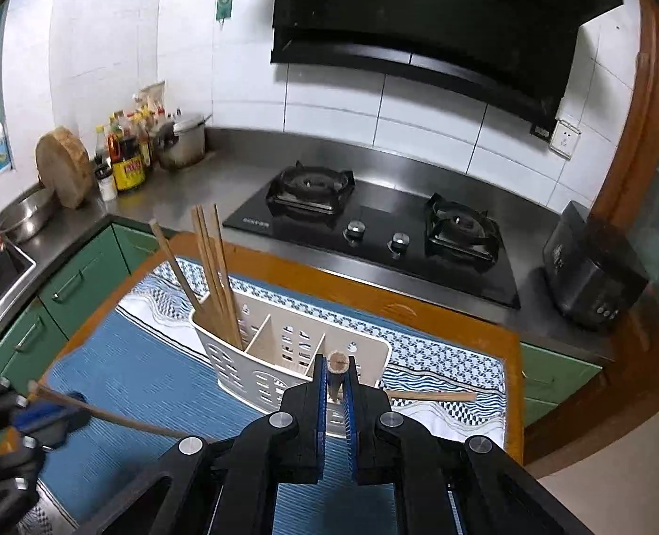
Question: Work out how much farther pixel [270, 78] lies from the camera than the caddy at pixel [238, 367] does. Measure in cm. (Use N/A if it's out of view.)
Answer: Around 58.4 cm.

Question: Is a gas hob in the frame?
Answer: Yes.

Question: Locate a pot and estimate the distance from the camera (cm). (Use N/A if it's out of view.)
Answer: [186, 142], 89.5 cm

